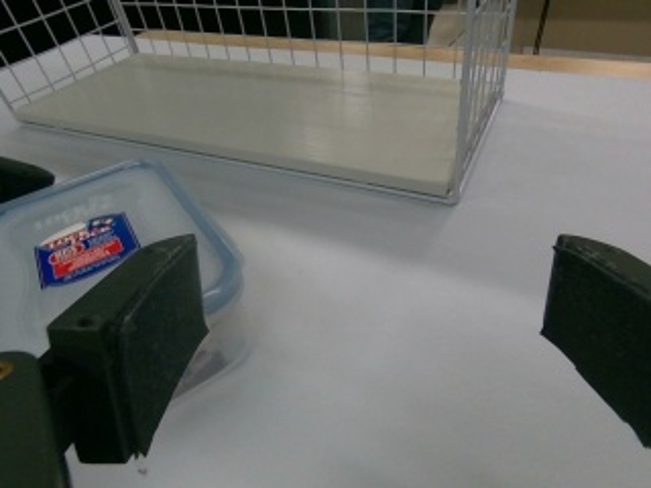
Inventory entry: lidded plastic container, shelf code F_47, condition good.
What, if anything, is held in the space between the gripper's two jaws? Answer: Nothing
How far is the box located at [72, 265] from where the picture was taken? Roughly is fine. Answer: ~7 inches.
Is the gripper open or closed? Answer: The gripper is open.
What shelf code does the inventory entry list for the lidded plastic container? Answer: F_47
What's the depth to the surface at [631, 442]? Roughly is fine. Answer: ~6 inches.
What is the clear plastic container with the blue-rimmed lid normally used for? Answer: Storing food
